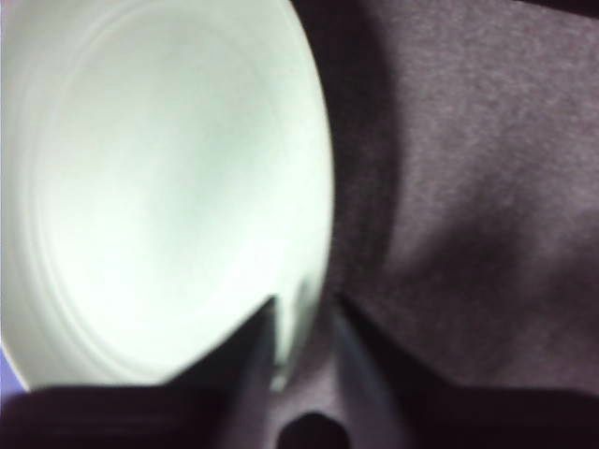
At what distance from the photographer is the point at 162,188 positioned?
0.18 m

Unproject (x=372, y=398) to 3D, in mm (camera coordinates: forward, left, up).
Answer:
(81, -12, -33)

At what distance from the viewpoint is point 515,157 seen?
0.11m

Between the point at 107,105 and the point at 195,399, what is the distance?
17.4 centimetres

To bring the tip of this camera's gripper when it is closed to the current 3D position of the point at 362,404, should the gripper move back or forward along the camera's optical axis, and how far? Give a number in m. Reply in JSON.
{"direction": "back", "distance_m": 0.035}

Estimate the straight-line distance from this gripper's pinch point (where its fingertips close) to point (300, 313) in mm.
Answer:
11

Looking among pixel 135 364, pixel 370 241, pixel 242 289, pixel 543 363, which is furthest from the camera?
pixel 135 364

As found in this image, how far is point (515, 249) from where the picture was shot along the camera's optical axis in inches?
4.35

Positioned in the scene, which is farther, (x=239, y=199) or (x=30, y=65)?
(x=30, y=65)

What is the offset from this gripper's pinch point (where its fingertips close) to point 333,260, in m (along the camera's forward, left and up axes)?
(0.017, -0.008, 0.017)

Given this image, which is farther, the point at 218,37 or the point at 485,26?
the point at 218,37

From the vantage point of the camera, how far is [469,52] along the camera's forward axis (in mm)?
117

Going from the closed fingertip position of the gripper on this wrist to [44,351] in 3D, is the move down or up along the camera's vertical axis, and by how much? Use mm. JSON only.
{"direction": "down", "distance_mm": 33}

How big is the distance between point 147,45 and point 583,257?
0.571ft

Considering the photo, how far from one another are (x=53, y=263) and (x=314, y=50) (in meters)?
0.17

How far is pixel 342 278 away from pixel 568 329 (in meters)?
0.06

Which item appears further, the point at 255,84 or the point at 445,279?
the point at 255,84

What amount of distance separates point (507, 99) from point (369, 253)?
58 mm

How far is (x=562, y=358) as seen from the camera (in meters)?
0.10

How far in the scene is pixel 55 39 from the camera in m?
0.20

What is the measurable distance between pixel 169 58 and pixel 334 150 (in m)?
0.08

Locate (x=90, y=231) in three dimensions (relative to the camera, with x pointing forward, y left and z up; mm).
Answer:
(203, 104, -4)

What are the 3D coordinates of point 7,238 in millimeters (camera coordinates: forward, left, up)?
(218, 154, -8)

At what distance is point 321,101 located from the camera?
0.14 meters

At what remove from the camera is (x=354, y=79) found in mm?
136

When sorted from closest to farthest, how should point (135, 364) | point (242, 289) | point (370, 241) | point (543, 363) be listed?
point (543, 363)
point (370, 241)
point (242, 289)
point (135, 364)

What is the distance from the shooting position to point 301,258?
14.0 cm
